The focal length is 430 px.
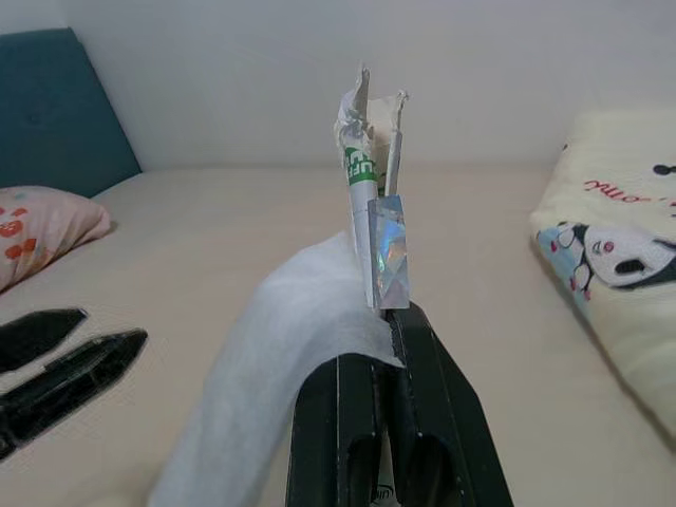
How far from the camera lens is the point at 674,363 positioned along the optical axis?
332 mm

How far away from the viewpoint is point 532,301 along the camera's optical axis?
1.614ft

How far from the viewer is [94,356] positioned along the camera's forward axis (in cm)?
21.6

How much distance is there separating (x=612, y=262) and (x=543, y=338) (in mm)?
99

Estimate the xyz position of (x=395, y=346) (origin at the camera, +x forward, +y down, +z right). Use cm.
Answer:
(8.1, 1.9, 1.1)

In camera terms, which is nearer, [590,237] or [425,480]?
[425,480]

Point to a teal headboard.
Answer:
[58, 107]

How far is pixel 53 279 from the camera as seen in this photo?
0.86m

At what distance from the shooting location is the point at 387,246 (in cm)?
9.8

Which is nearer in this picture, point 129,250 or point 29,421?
point 29,421

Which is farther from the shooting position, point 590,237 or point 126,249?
point 126,249

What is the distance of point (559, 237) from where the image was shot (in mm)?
511

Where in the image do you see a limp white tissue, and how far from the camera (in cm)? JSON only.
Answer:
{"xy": [269, 369], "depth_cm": 9.9}

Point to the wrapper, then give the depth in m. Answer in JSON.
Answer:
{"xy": [375, 212], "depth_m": 0.104}

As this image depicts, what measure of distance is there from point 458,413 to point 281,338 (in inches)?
1.80

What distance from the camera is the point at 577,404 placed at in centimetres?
36.5

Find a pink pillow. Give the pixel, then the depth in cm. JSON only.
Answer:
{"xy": [38, 227], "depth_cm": 88.9}

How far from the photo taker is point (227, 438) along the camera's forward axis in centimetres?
10.3

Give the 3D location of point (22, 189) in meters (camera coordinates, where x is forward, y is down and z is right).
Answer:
(0.959, -0.129, -0.707)

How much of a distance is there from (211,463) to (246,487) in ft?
0.03
